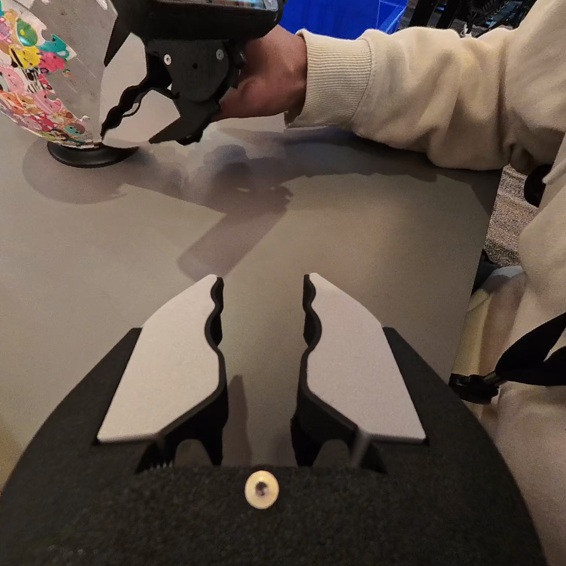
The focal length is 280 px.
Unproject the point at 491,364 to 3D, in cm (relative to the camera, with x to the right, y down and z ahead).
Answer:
(16.7, 6.7, 23.1)

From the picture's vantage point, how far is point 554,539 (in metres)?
0.151

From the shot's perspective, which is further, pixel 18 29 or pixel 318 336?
pixel 18 29

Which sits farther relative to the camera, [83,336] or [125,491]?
[83,336]

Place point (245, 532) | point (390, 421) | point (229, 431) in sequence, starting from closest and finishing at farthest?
point (245, 532), point (390, 421), point (229, 431)

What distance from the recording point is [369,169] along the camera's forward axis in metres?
0.335

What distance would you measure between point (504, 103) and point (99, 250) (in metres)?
0.412

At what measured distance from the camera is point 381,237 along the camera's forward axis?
10.99 inches

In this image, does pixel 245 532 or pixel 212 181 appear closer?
pixel 245 532

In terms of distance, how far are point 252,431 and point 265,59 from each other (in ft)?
0.962

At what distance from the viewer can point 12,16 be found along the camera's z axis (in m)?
0.178

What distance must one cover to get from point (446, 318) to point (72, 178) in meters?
0.366

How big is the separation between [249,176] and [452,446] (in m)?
0.292

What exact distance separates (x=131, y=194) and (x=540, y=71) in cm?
38.9

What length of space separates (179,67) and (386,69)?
0.193 metres

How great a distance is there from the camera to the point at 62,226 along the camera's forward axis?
232mm

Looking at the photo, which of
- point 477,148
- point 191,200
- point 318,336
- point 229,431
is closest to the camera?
point 318,336

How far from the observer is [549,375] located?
0.172 metres

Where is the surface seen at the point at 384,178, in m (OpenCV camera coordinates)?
(0.114, -0.118, 0.331)

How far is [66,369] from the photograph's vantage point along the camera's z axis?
171 millimetres

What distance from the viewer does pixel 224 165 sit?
30.5 cm

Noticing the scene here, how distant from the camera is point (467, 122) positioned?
1.023 ft

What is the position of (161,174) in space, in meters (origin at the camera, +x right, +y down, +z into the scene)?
(-0.126, -0.111, 0.284)
